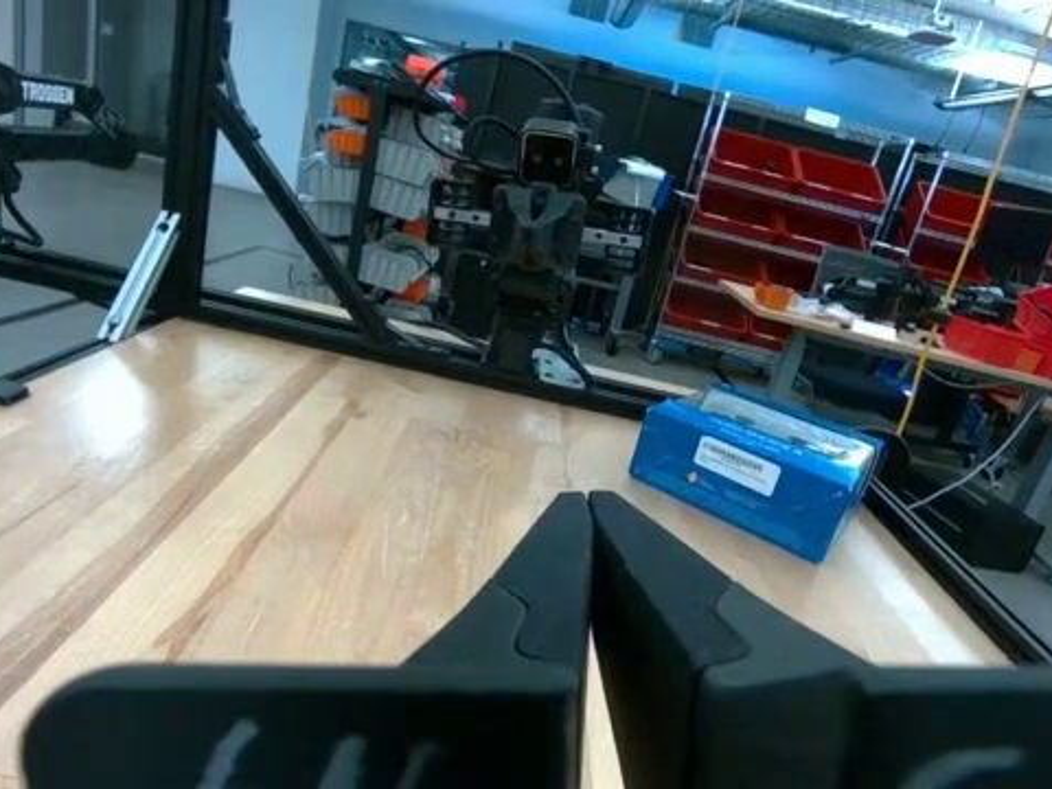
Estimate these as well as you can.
- How wide should I open the fingers to get around the blue box in inches? Just the number.
= 6.6
- Depth estimate for the blue box, please. Measure in inches. Just the number.
= 21.3
